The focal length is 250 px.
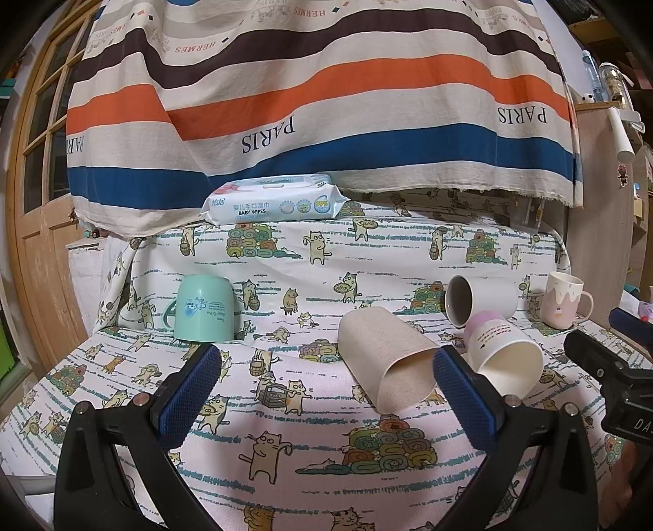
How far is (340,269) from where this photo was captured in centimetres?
38.9

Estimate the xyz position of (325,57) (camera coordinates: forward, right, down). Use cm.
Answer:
(33.1, -0.1, -39.1)

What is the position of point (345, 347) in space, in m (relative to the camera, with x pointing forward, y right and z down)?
(0.263, 0.021, 0.080)

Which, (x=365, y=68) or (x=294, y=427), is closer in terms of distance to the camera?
(x=294, y=427)

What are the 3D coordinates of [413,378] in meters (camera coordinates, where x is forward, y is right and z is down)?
(0.250, 0.097, 0.118)

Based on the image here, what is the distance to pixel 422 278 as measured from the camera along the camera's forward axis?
403mm

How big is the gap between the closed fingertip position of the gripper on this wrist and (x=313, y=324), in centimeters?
24.9

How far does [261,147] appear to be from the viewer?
1.364ft

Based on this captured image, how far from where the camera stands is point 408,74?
0.314 m

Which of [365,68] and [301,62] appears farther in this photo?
[301,62]

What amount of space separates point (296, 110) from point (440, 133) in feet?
0.819

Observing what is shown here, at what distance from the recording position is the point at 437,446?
0.159 metres

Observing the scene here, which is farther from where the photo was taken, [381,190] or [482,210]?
[482,210]

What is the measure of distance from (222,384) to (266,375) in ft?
0.169

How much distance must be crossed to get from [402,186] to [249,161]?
0.934 feet

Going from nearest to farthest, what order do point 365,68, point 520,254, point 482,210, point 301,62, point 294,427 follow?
1. point 294,427
2. point 365,68
3. point 301,62
4. point 520,254
5. point 482,210

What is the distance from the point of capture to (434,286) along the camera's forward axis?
41.1cm

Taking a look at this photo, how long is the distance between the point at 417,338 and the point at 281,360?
147 mm

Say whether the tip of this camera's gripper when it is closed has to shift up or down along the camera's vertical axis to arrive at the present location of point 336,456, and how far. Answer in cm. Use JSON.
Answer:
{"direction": "down", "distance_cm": 11.1}

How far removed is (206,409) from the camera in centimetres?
20.0

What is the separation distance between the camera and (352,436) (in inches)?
7.11

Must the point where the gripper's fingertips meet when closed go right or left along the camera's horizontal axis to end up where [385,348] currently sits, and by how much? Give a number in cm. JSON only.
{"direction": "right", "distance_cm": 5.1}

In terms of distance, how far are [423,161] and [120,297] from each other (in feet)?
1.889

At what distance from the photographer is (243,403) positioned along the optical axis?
0.697 ft

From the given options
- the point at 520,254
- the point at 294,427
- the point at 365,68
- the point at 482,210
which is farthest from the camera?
the point at 482,210

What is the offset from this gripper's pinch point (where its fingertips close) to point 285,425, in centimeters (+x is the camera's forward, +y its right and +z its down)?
(6.1, -3.5, 10.0)

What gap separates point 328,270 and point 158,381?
288mm
